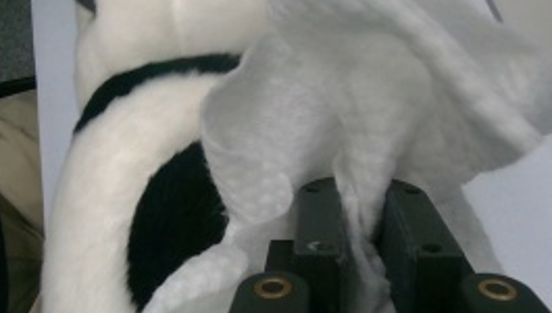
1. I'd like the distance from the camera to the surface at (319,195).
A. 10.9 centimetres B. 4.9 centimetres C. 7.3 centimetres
A
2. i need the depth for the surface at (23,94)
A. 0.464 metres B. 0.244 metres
A
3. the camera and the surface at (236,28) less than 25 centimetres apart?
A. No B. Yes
B
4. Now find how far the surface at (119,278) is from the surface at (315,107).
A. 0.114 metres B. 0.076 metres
B
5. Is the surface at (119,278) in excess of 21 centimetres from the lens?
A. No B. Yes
A
